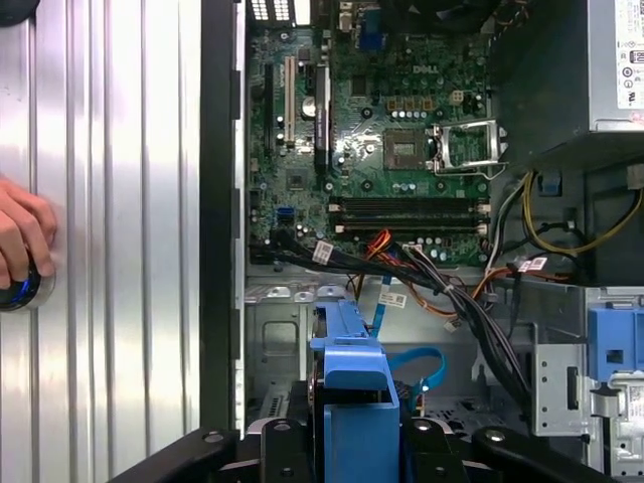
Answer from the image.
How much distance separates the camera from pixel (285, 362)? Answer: 420 mm
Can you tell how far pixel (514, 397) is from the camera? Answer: 295 mm
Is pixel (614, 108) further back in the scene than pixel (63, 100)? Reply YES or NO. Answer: NO
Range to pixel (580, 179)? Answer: 424 mm
